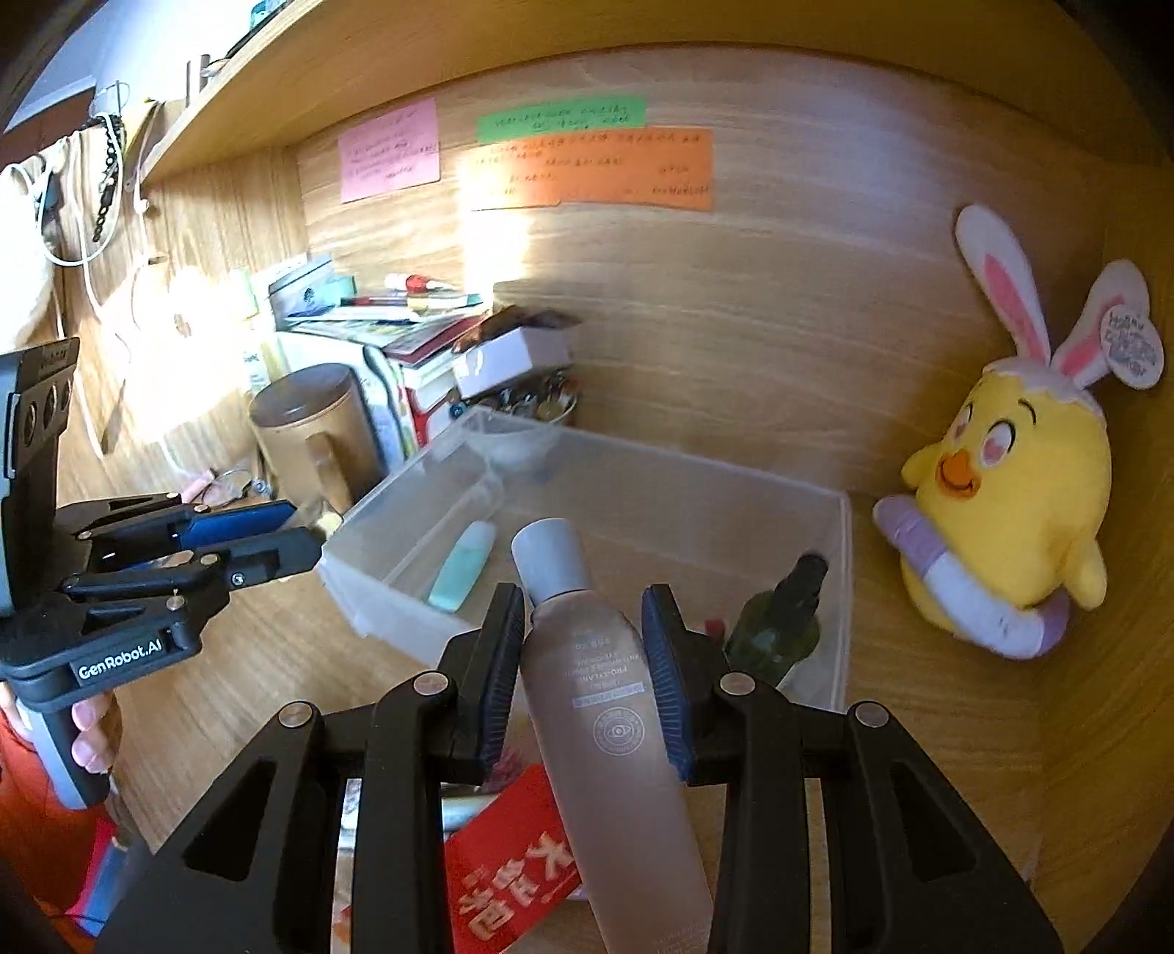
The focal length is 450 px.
To keep a tool well away from the brown cup, on which side of the white cap at x=548, y=555 should it wait, right or left in the image?
1. left 2. right
Answer:
2
If this photo were cut into a left photo and a right photo, which one, right or left, would the brown cup mostly be missing from?
1. right 2. left
Answer:
1
If you convert top-origin pixel y to y-up coordinates using y' = height - y, which has the smaller y', the brown cup or the red packet at x=511, y=869?
1. the brown cup 2. the red packet
Answer:
2
If you crop this photo a little at a time from the top edge, which of the brown cup or the red packet at x=511, y=869 gets cut off first?
1. the red packet 2. the brown cup
Answer:
2
